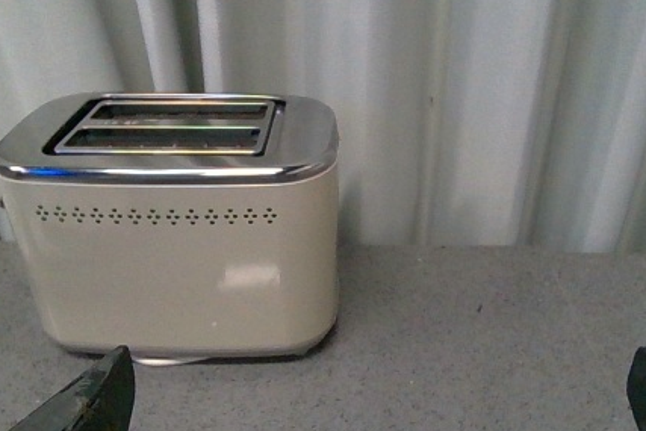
> Width of the toaster greater than 20 inches?
[1] Yes
[2] No
[2]
> Give the depth of the toaster relative to the camera.
[1] 16.3 inches
[2] 24.8 inches
[1]
